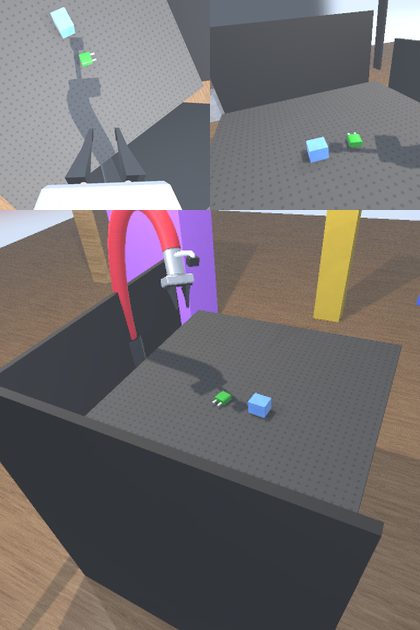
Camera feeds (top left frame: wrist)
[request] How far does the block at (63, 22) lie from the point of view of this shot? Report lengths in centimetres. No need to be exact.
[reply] 32 cm.
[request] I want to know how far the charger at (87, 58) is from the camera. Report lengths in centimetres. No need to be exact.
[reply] 36 cm.
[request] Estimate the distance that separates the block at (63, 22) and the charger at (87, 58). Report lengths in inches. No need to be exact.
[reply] 5 in.
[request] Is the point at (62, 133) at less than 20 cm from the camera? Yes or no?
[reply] No.
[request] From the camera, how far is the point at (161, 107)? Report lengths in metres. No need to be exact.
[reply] 0.47 m.
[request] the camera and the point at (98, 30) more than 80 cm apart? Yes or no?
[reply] No.
